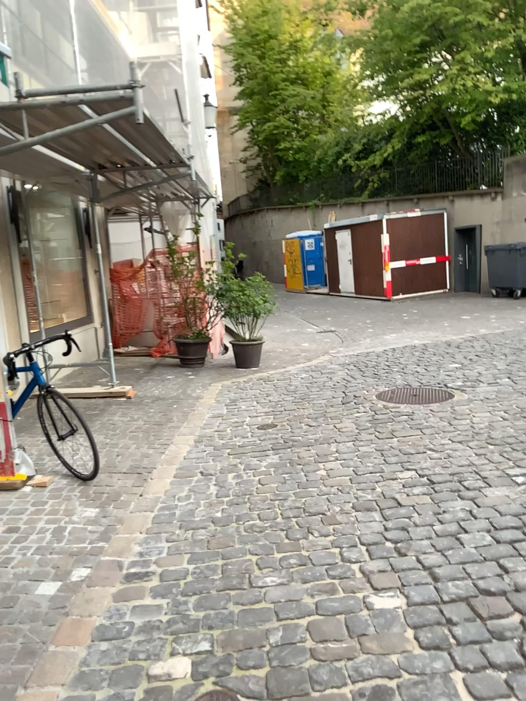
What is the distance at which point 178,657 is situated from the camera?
2.15 meters

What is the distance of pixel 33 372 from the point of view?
3.83m

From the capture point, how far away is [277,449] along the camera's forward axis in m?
4.31

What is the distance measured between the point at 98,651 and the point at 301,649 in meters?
0.77

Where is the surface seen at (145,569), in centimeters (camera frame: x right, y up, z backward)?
(-56, -105, -276)

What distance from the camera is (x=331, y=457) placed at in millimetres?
4055

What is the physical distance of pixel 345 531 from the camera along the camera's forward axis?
2.99 m

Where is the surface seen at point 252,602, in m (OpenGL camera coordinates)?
(-0.05, -1.07, -2.45)

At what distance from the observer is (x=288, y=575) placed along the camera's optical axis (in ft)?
8.63

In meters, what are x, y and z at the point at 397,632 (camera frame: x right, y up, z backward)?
(0.50, -1.07, -2.19)

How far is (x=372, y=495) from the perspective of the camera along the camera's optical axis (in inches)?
133

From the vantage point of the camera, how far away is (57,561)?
2.85 meters

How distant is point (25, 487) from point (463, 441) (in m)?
3.00

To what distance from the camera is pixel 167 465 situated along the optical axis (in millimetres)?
4094

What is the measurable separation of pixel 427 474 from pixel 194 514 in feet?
4.79

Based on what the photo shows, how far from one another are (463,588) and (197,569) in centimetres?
118
